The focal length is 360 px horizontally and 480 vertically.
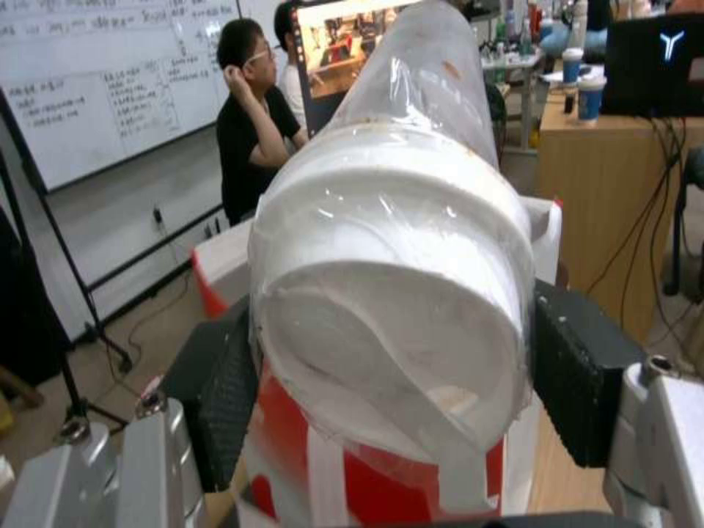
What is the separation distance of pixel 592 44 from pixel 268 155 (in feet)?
6.302

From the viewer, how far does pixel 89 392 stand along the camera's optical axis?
2.002 metres

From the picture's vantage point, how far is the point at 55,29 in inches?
70.94

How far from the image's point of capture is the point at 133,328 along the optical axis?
239.8 cm

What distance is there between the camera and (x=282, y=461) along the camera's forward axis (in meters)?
0.290

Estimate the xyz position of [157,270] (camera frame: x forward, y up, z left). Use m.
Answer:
(2.622, -0.017, 1.414)

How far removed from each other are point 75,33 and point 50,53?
0.150m

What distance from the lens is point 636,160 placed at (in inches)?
49.72

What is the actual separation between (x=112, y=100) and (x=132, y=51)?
25.1cm

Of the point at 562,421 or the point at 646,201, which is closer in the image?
the point at 562,421

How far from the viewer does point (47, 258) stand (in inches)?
81.26

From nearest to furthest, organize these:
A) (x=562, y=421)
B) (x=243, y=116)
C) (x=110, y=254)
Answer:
(x=562, y=421), (x=243, y=116), (x=110, y=254)

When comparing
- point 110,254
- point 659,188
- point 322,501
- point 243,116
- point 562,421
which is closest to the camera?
point 562,421

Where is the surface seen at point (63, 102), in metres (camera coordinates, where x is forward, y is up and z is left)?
(1.868, 0.654, 1.507)

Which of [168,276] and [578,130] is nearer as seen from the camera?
[578,130]

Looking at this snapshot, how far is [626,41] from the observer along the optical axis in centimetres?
123.9

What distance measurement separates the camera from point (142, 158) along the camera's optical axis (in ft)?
7.951

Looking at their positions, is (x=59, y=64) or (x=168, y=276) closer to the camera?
(x=59, y=64)

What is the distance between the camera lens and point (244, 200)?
5.758ft

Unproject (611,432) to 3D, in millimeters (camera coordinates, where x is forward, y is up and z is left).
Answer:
(88, -31, -65)

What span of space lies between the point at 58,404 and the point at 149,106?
1.405m

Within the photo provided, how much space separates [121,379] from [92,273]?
0.627 meters

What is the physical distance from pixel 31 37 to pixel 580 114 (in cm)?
250.1
